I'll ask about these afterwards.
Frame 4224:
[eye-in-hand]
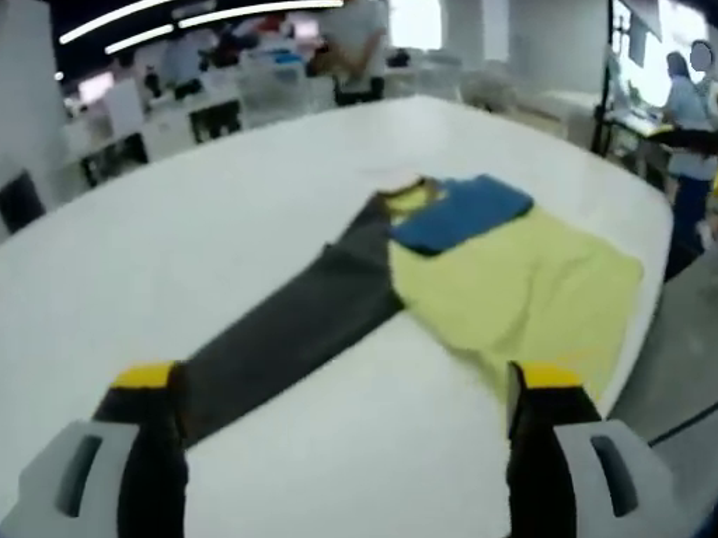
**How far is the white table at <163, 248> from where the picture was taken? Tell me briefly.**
The white table at <163, 248> sits 43.6 cm from the camera.

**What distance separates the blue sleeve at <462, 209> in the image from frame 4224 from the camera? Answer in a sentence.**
The estimated depth of the blue sleeve at <462, 209> in the image from frame 4224 from the camera is 46.7 cm.

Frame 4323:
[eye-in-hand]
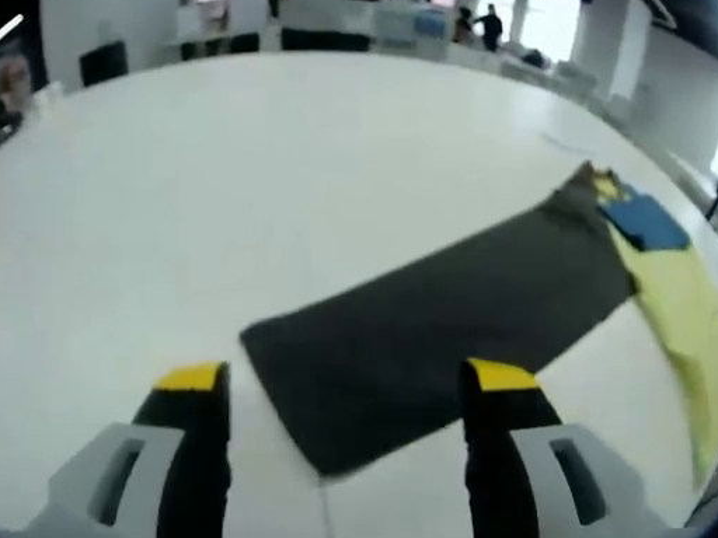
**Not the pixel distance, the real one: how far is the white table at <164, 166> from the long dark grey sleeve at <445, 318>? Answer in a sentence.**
Taking depth into account, the white table at <164, 166> and the long dark grey sleeve at <445, 318> are 28.9 cm apart.

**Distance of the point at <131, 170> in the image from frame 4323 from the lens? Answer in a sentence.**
The image puts the point at <131, 170> in the image from frame 4323 at a depth of 23.4 cm.

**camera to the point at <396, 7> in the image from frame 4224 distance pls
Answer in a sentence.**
The point at <396, 7> in the image from frame 4224 lies at roughly 420.2 cm from the camera.

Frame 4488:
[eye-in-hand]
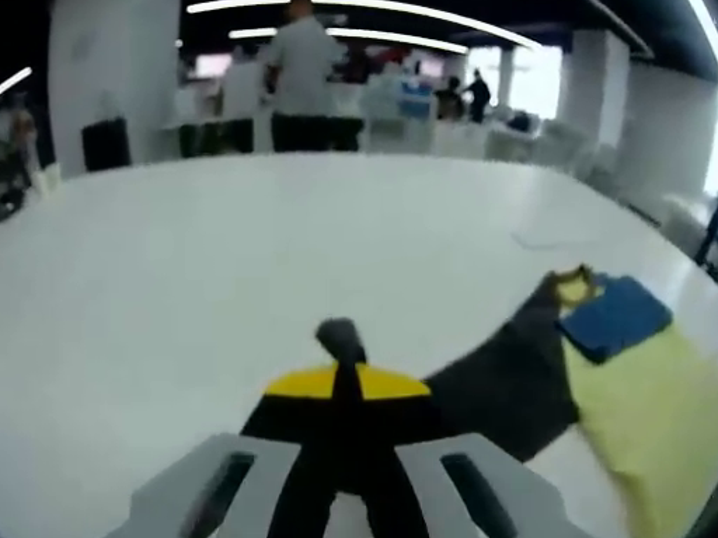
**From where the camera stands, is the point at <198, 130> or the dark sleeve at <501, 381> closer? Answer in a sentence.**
Of the dark sleeve at <501, 381> and the point at <198, 130>, the one nearer the lens is the dark sleeve at <501, 381>.

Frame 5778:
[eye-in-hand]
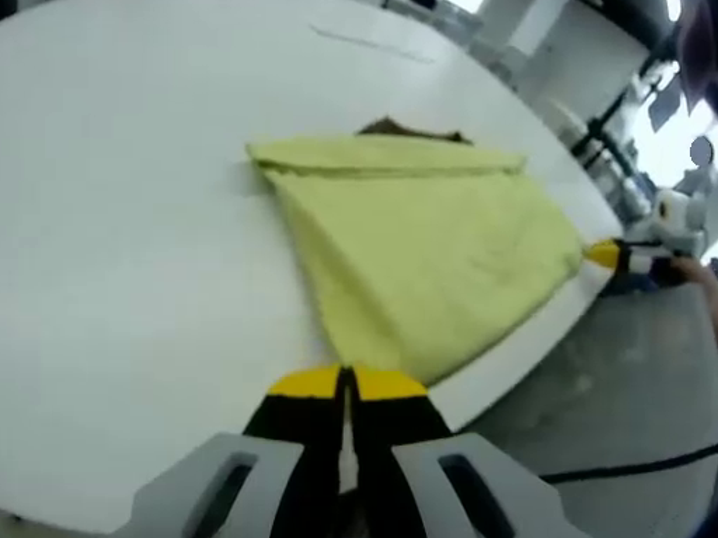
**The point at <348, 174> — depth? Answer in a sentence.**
The camera is separated from the point at <348, 174> by 21.0 cm.

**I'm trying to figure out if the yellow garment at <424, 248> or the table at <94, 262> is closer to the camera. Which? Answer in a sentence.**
Depth-wise, of the yellow garment at <424, 248> and the table at <94, 262>, the nearer is the table.

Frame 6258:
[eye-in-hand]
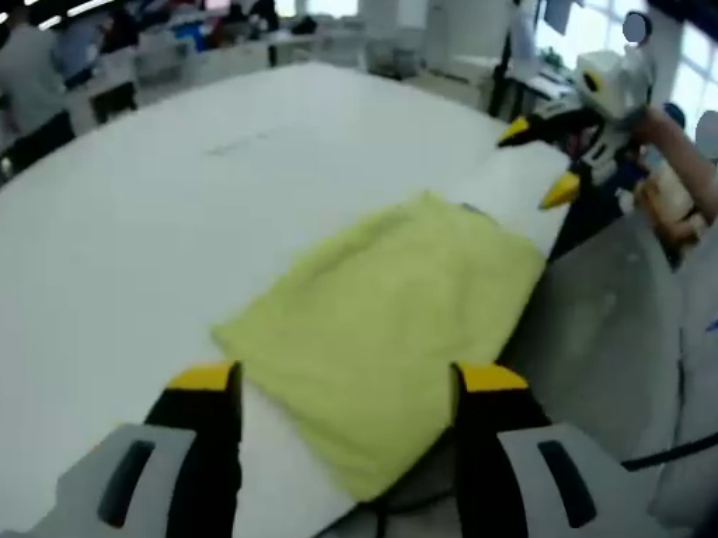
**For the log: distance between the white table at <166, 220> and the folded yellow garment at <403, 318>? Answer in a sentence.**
The 3D distance between the white table at <166, 220> and the folded yellow garment at <403, 318> comes to 35.4 cm.

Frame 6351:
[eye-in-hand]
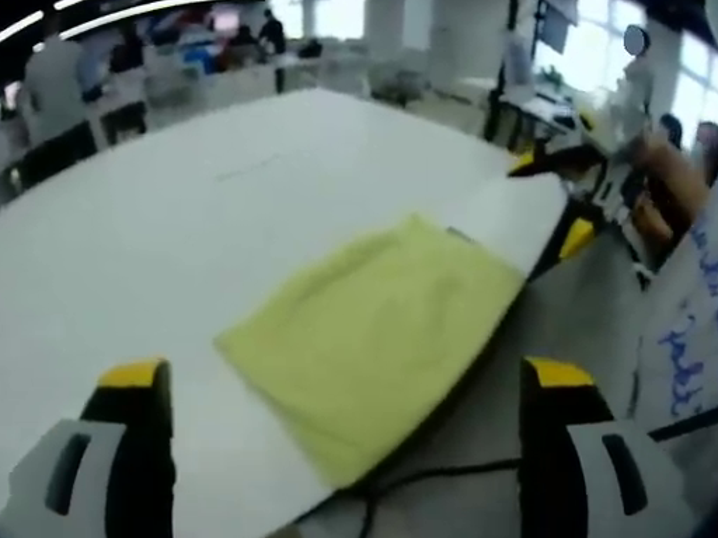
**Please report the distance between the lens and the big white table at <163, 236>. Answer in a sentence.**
The image puts the big white table at <163, 236> at a depth of 42.9 cm.

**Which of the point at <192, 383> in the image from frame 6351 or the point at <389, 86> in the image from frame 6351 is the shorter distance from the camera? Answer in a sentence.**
Of the two, the point at <192, 383> in the image from frame 6351 and the point at <389, 86> in the image from frame 6351, the one nearest the camera is the point at <192, 383> in the image from frame 6351.

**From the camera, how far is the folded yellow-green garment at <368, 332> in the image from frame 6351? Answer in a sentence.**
Measured from the camera, the folded yellow-green garment at <368, 332> in the image from frame 6351 is 32.5 cm away.

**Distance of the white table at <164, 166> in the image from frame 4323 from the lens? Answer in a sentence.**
The distance from the camera to the white table at <164, 166> in the image from frame 4323 is 24.3 cm.

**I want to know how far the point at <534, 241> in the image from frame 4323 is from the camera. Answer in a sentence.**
The z-distance from the camera to the point at <534, 241> in the image from frame 4323 is 22.1 cm.

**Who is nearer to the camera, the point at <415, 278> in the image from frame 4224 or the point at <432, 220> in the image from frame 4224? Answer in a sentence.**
Of the point at <415, 278> in the image from frame 4224 and the point at <432, 220> in the image from frame 4224, the camera is closer to the point at <415, 278> in the image from frame 4224.

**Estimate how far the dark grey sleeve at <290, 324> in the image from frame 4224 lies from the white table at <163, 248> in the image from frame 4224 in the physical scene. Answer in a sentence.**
The Euclidean distance from the white table at <163, 248> in the image from frame 4224 to the dark grey sleeve at <290, 324> in the image from frame 4224 measures 30.0 cm.

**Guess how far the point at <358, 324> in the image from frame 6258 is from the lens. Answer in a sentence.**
Seen from the camera, the point at <358, 324> in the image from frame 6258 lies at a depth of 28.0 cm.

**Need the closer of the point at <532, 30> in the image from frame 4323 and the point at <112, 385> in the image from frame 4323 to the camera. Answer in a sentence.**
In the comparison between the point at <532, 30> in the image from frame 4323 and the point at <112, 385> in the image from frame 4323, the closer to the camera is the point at <112, 385> in the image from frame 4323.

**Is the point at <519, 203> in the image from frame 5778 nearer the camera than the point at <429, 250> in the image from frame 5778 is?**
No.

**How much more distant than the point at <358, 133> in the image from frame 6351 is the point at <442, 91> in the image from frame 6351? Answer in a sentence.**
With the point at <358, 133> in the image from frame 6351 set to zero depth, the point at <442, 91> in the image from frame 6351 sits at 350.0 cm.

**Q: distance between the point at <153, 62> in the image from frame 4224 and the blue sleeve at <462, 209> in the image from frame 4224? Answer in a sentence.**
Measured in 3D, the distance from the point at <153, 62> in the image from frame 4224 to the blue sleeve at <462, 209> in the image from frame 4224 is 642.0 cm.

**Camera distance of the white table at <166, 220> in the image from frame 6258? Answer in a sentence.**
The white table at <166, 220> in the image from frame 6258 is at a depth of 36.8 cm.

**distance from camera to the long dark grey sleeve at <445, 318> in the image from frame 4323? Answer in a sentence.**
Seen from the camera, the long dark grey sleeve at <445, 318> in the image from frame 4323 lies at a depth of 16.6 cm.

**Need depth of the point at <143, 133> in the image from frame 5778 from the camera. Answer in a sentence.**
The camera's distance to the point at <143, 133> in the image from frame 5778 comes out to 16.8 cm.

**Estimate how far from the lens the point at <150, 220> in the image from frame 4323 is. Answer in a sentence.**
The point at <150, 220> in the image from frame 4323 lies at roughly 19.1 cm from the camera.

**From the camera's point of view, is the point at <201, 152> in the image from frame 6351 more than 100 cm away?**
No.

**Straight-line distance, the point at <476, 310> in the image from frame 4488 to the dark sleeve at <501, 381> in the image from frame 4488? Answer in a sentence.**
Measured point to point, the point at <476, 310> in the image from frame 4488 and the dark sleeve at <501, 381> in the image from frame 4488 are 10.8 cm apart.

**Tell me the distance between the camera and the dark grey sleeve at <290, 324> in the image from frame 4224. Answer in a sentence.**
The camera is separated from the dark grey sleeve at <290, 324> in the image from frame 4224 by 32.2 cm.

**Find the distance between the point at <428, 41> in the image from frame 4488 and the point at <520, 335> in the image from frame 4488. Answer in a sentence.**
The point at <428, 41> in the image from frame 4488 and the point at <520, 335> in the image from frame 4488 sit about 640.6 cm from each other.

